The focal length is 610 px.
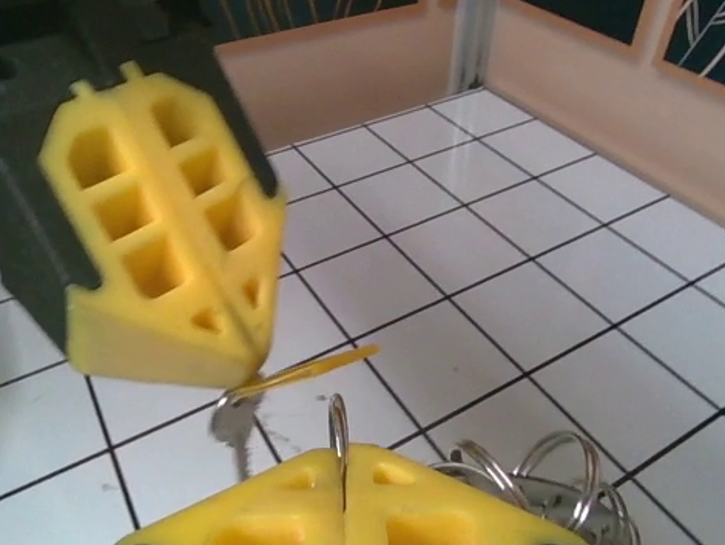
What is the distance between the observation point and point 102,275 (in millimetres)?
106

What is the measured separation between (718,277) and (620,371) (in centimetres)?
16.7

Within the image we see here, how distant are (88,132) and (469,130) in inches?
27.63

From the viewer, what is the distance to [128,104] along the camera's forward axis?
0.378 ft

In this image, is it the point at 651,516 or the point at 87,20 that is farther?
the point at 651,516

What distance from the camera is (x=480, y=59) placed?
892 millimetres

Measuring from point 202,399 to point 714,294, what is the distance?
0.453 metres

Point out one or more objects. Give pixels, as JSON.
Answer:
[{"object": "brass key", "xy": [300, 371]}]

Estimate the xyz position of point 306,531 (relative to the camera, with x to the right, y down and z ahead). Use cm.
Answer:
(-0.6, 2.9, 6.8)

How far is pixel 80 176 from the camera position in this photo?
112 millimetres

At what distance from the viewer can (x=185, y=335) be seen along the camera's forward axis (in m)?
0.113

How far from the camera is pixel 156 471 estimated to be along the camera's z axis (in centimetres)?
41.5

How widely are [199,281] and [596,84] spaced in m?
0.744

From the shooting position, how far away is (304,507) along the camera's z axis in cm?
7.2

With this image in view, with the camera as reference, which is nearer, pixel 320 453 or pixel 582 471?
pixel 320 453

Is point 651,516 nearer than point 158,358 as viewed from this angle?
No

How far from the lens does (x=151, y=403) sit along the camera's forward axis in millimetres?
457

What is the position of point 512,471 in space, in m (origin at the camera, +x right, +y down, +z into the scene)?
(0.103, 0.137, 0.428)
